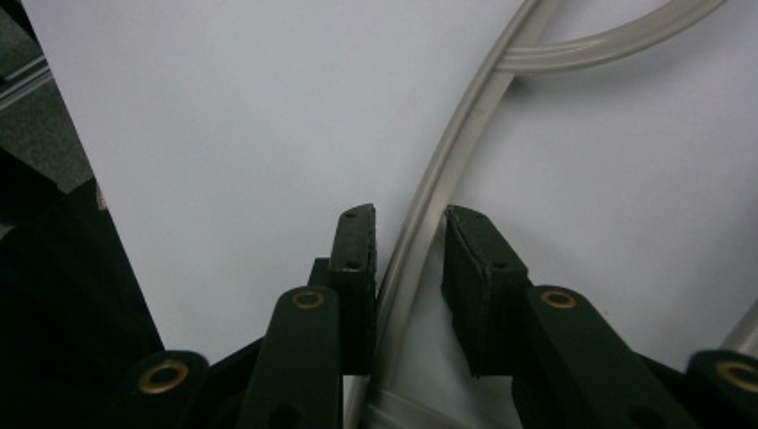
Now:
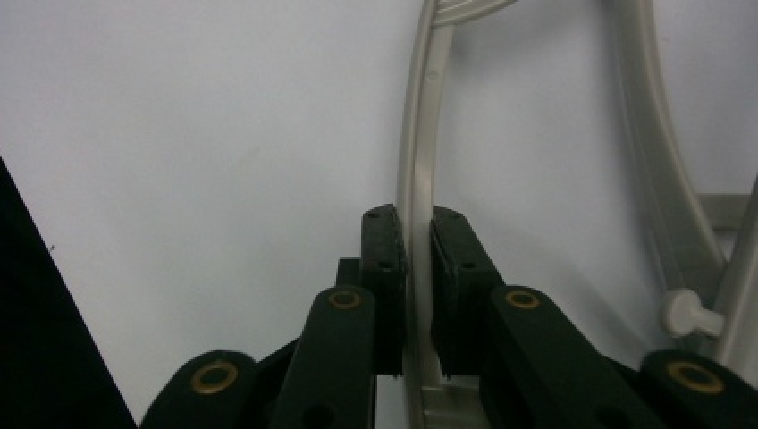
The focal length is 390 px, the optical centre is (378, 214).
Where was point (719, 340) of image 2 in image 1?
out of view
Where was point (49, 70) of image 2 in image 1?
[184, 174]
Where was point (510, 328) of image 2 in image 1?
on the gripper
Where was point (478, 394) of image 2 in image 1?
on the gripper
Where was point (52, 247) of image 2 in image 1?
hidden
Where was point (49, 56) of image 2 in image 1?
[185, 158]
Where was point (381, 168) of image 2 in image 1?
hidden
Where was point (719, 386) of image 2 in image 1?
on the gripper
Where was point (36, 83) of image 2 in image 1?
[171, 186]
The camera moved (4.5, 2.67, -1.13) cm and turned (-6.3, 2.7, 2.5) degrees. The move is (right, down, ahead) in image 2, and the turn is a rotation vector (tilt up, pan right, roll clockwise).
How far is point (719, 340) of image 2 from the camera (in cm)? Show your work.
Same point in image 1: out of view, so can't triangulate
Estimated depth ~ 7.4 cm
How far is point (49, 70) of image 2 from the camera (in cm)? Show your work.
Same point in image 1: (184, 174)
Lens distortion: small
With the camera's turn undone = (184, 174) rotated by (6.3, -2.7, -2.5) degrees = (154, 138)
Parallax in x = 154 - 49 = 105 px
Pixels from centre = 154 - 378 = -224 px
Depth = (focal length * move right - pixels from centre * move ahead) / parallax = (390 * 4.5 - (-224) * (-1.13)) / 105 = (1755 - 253.12) / 105 = 1501.88 / 105 = 14.3 cm
